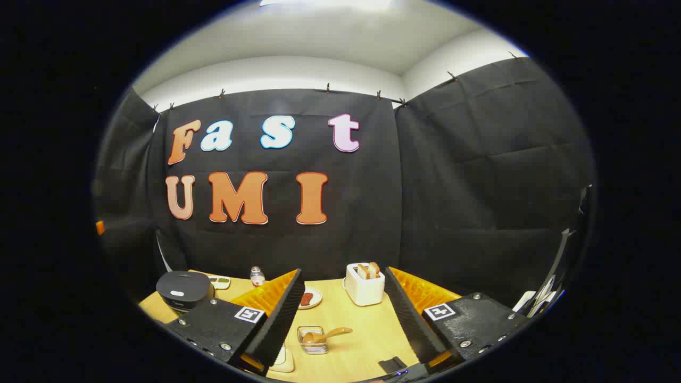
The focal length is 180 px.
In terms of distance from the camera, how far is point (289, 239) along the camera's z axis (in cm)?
82.6

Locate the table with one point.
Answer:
(362,330)

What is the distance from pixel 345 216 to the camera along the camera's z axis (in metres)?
0.91

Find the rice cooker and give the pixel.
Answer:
(182, 290)

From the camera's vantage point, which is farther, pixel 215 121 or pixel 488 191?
pixel 215 121

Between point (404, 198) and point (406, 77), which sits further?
point (406, 77)

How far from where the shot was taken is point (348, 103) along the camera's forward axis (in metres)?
0.94

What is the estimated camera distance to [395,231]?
3.194 ft

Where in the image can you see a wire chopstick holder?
(313, 340)

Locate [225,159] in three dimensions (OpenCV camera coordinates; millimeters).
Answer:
(-630, -216, 746)

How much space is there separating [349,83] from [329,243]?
4.984ft

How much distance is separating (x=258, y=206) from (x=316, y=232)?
33.5 centimetres

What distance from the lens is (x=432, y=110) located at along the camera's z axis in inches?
30.36

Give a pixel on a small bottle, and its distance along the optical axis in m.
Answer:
(257, 276), 0.548 m

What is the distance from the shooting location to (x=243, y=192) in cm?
76.7

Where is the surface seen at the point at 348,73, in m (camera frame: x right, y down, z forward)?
(0.056, -1.355, 1.269)

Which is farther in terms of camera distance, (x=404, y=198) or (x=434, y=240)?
(x=404, y=198)

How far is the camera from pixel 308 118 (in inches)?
34.38

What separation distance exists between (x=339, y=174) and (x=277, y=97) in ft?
2.24

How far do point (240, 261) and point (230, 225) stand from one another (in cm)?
23.6

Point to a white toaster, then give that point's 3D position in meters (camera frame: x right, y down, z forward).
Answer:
(364,284), at (0.079, 0.362, 0.525)

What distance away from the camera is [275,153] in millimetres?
822
